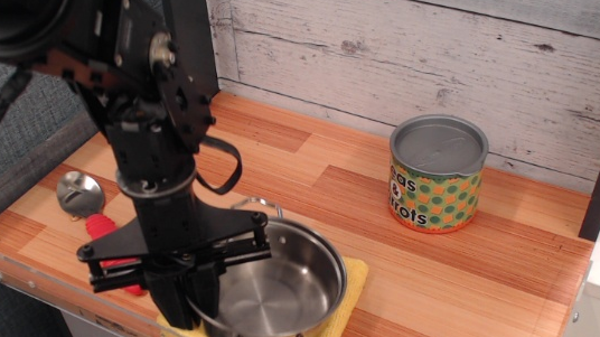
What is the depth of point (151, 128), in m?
0.311
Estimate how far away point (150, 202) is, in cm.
33.3
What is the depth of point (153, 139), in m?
0.316
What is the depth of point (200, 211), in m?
0.387
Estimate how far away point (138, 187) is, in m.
0.333
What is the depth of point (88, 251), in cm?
36.7
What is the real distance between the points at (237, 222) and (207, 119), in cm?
6.2
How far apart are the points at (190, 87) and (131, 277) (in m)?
0.120
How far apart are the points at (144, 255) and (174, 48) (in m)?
0.118
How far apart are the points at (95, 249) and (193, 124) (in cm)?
9.5
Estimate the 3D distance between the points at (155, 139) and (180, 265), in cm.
9.3
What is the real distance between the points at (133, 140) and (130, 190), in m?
0.027
